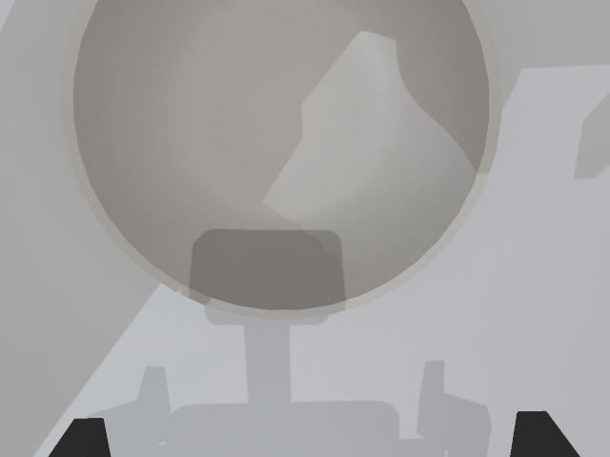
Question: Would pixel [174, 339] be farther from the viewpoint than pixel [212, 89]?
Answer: yes

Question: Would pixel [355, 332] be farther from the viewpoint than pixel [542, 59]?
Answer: yes

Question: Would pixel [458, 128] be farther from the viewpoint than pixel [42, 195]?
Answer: no

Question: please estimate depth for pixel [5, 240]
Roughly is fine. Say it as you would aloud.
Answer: seventeen centimetres

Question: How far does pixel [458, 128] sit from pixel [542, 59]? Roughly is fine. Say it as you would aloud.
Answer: four centimetres

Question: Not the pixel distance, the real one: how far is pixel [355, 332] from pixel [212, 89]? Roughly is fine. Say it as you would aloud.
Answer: ten centimetres

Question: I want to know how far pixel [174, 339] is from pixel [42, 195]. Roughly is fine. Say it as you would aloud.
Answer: six centimetres

